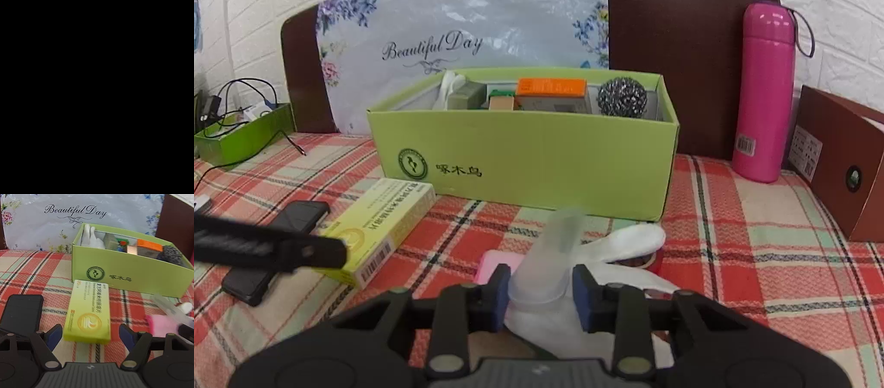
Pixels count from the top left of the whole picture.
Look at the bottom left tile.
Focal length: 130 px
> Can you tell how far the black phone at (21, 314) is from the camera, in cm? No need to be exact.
19 cm.
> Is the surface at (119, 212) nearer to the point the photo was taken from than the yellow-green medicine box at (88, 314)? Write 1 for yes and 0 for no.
0
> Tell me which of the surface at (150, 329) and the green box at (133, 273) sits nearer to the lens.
The surface at (150, 329).
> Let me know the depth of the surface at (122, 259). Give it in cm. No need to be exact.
23 cm.
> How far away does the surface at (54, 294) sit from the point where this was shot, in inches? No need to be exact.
10 in.
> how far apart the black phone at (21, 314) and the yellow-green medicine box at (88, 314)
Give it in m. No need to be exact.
0.11 m.
